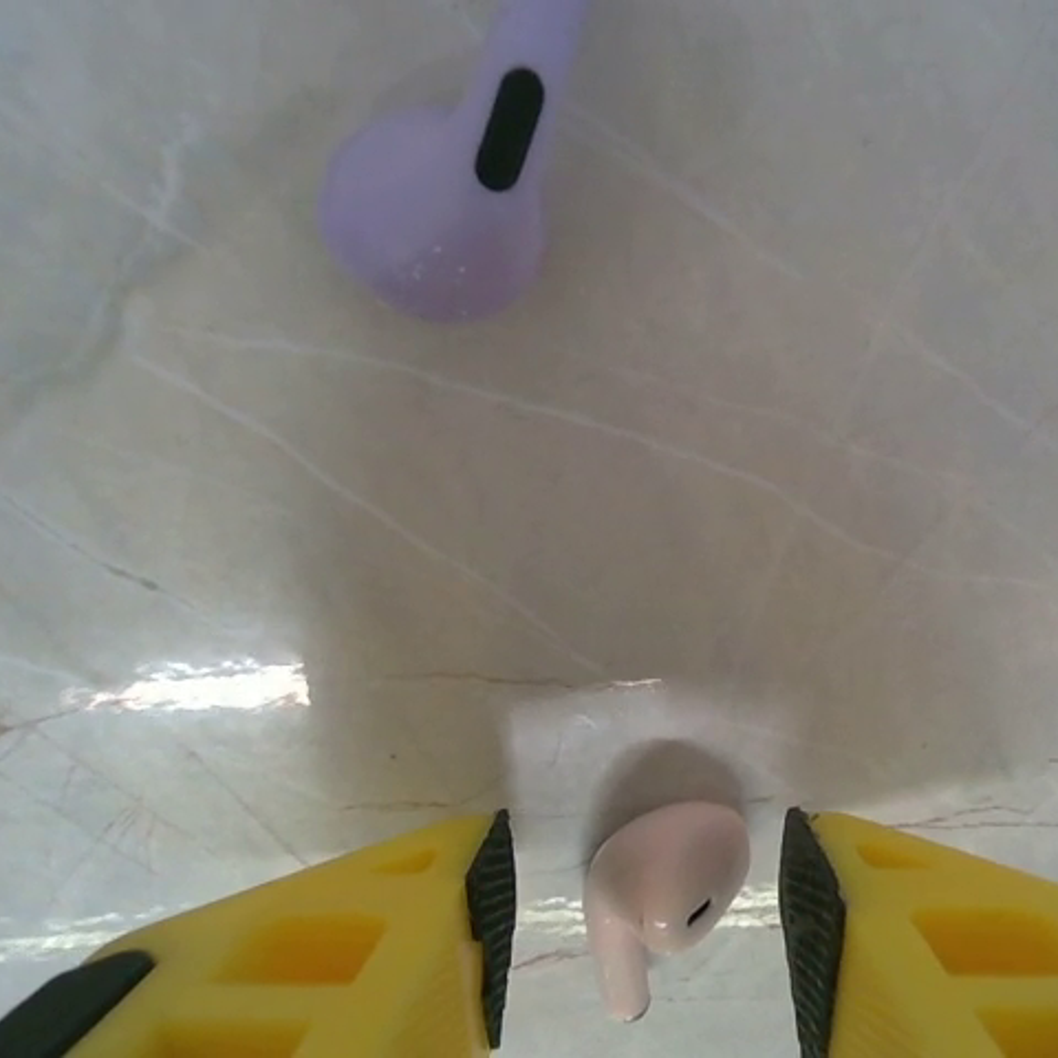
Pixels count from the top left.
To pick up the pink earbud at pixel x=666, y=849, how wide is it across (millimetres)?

15 mm

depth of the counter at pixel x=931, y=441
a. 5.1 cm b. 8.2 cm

b.

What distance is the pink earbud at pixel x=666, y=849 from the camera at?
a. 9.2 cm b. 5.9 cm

a.

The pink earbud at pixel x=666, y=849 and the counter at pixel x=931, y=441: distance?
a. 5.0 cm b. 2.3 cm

a.

